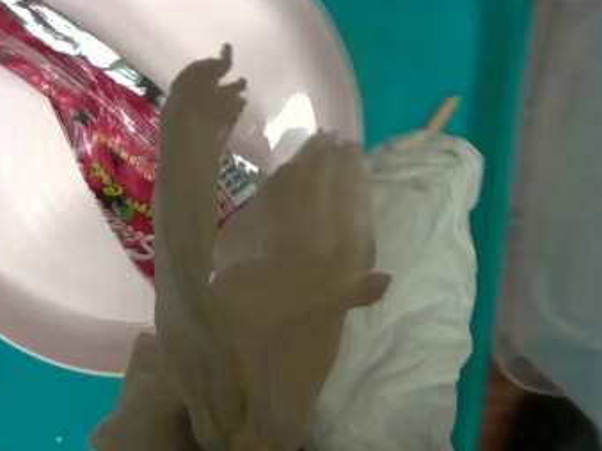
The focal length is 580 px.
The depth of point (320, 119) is 24.1 cm.
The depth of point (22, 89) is 23.3 cm.
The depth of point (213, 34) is 23.7 cm.
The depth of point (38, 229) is 23.9 cm.
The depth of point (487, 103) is 24.9 cm.
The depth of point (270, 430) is 7.7 cm.
